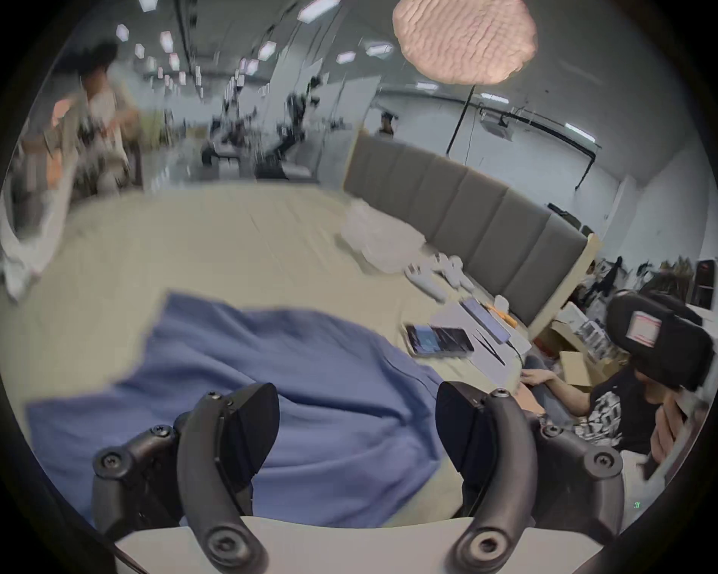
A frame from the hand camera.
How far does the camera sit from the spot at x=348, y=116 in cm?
233.8

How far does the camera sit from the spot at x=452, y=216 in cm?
71.5

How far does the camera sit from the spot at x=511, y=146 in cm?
420.2

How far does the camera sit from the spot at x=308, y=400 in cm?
22.6

